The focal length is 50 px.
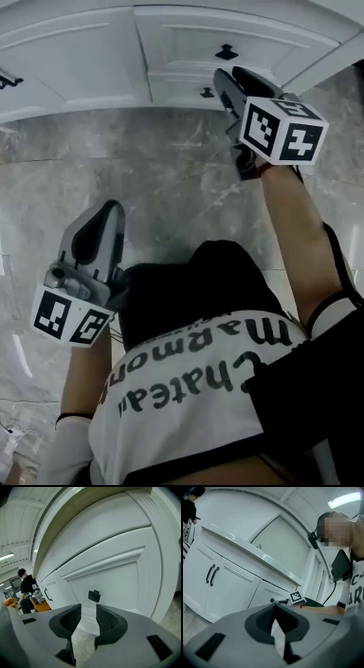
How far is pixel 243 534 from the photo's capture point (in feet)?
2.162

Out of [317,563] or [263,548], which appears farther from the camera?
[317,563]

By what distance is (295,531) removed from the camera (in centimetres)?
134.8

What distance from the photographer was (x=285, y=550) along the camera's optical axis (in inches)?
47.84

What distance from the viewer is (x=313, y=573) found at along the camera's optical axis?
1.800 m

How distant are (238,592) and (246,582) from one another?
8.4cm

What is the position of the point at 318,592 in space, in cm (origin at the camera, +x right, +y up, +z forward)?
(233.2, -76.5, 218.0)

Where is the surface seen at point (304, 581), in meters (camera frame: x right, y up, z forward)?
(0.866, -0.115, 1.361)

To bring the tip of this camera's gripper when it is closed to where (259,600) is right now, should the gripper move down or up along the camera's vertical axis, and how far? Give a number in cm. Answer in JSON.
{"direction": "down", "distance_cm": 10.9}

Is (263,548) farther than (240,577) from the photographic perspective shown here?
Yes

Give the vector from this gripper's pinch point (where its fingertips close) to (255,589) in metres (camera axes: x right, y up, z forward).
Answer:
(-0.132, -0.027, 0.231)

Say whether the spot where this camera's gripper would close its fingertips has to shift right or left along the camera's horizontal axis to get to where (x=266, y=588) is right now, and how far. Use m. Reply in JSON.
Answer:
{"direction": "left", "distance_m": 0.062}

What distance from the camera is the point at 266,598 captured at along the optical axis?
374 millimetres

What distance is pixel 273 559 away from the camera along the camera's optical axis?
1.112 feet

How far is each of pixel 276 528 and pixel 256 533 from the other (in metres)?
0.614

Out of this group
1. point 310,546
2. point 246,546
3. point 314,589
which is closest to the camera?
point 246,546

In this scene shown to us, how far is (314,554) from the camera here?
5.098 ft

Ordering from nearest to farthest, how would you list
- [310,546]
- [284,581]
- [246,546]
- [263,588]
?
[246,546], [263,588], [284,581], [310,546]

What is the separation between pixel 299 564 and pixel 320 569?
145.5 centimetres

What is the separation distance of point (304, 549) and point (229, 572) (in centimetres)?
207.8

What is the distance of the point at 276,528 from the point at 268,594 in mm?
1534

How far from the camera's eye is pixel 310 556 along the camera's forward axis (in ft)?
4.981

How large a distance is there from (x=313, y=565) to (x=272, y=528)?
162.2 cm

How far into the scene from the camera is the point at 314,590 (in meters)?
1.805

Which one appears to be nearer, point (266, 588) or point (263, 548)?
point (266, 588)

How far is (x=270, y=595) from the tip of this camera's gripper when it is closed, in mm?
290

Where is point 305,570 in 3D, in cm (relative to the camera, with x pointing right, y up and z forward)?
(97.7, 20.2, 147.2)
